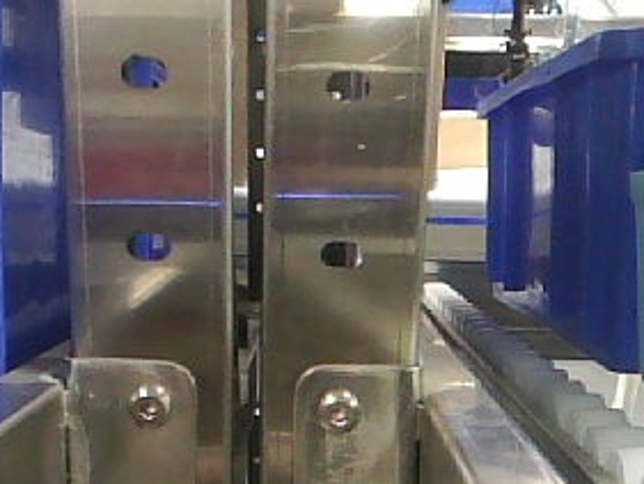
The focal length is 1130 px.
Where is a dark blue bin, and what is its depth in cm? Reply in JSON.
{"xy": [567, 248], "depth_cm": 64.4}
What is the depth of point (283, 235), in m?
0.332
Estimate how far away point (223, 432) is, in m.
0.344
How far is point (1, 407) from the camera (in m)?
0.312
